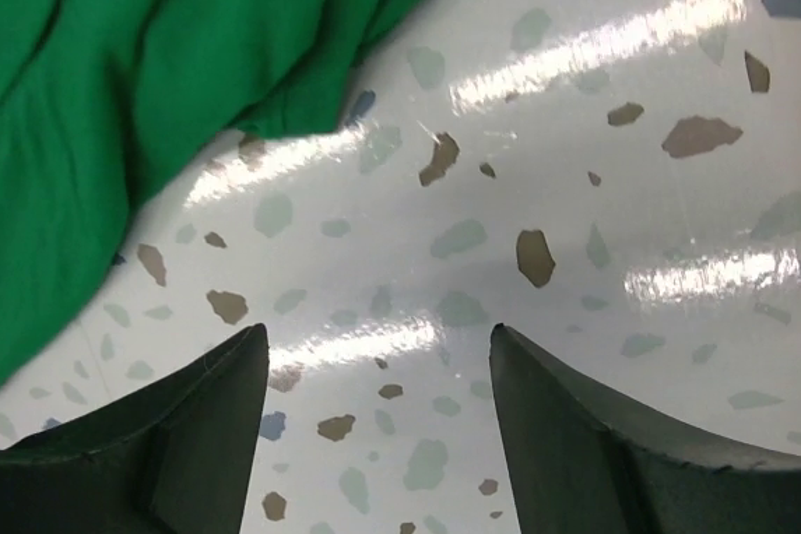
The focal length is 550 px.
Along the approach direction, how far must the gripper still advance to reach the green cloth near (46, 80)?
115 mm.
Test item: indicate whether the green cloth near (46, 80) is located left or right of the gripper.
Left.
